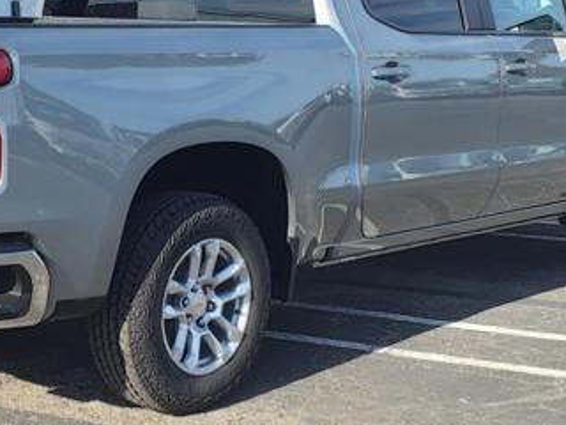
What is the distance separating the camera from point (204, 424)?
4736 mm

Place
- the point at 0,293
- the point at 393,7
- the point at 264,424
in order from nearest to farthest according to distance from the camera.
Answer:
the point at 0,293, the point at 264,424, the point at 393,7

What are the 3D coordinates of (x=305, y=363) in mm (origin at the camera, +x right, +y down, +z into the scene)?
(97, 681, 5546)

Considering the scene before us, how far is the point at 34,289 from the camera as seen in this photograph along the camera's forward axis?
407 centimetres

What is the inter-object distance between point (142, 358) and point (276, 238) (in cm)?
95

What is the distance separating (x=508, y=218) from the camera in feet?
21.3

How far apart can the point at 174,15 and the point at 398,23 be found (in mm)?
1039

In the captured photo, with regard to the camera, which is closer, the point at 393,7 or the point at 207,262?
the point at 207,262

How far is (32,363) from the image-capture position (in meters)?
5.36

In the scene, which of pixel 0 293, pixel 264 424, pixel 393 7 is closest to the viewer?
pixel 0 293

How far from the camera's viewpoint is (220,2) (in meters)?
5.55

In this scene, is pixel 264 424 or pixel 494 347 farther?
pixel 494 347

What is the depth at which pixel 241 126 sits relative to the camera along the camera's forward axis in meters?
4.73

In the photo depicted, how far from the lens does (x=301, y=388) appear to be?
5204 mm

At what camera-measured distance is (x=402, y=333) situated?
6.07 metres

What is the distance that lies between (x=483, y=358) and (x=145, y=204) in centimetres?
196

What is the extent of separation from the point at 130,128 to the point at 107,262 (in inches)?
19.1

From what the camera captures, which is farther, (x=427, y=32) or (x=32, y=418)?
(x=427, y=32)

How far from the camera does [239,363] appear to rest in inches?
195

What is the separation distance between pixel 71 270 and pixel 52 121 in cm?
53

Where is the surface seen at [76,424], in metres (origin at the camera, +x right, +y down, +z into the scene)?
(-0.79, 0.81, 4.65)

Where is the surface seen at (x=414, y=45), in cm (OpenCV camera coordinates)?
(60, -76, 562)

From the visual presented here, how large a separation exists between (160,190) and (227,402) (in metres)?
0.93
